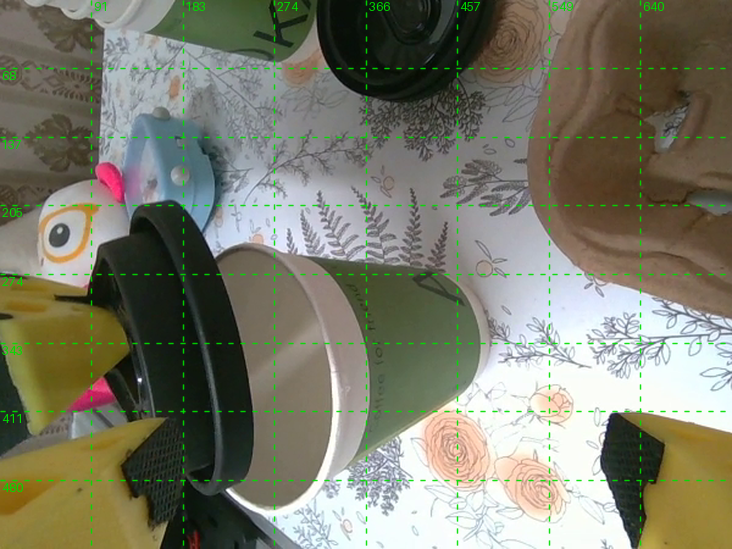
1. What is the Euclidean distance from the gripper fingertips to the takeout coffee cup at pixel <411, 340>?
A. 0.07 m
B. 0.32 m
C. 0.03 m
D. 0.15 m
A
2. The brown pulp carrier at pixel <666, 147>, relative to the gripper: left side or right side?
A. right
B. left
A
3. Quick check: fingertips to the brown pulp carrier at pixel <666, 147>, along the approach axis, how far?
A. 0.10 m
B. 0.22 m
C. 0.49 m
A
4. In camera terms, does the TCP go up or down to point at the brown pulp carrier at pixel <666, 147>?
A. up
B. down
A
